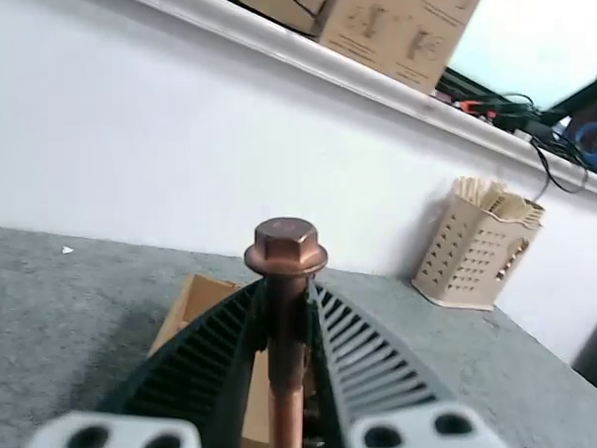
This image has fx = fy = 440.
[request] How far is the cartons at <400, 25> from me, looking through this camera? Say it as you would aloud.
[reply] Four hundred eighty-seven millimetres.
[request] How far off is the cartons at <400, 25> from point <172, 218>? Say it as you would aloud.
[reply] Three hundred thirty-two millimetres.
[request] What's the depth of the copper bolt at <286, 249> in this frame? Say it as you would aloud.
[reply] One hundred ten millimetres.
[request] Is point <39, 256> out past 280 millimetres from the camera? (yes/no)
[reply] Yes.
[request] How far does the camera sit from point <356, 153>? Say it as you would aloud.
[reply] Five hundred seventy-three millimetres.
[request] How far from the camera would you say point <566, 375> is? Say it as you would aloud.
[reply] Six hundred fifty-seven millimetres.
